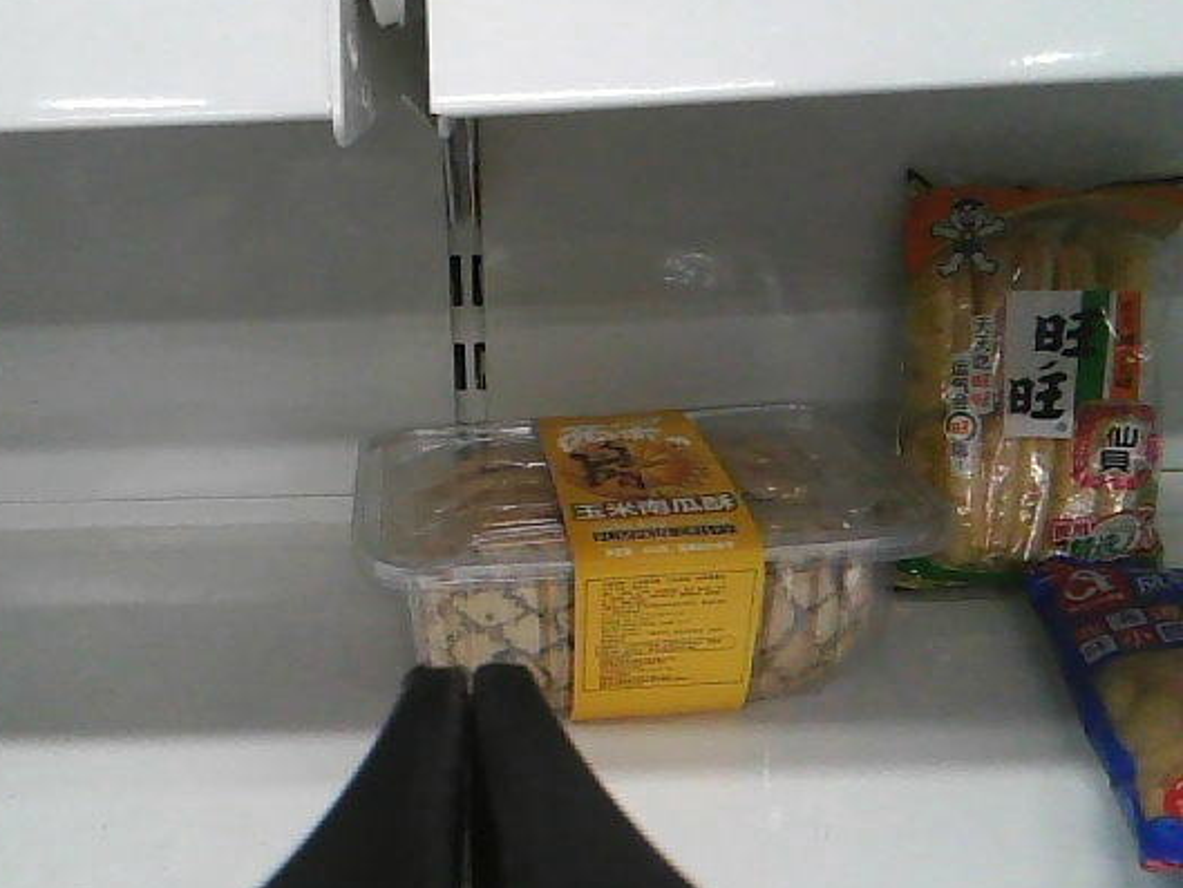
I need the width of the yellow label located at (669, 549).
7.1 cm
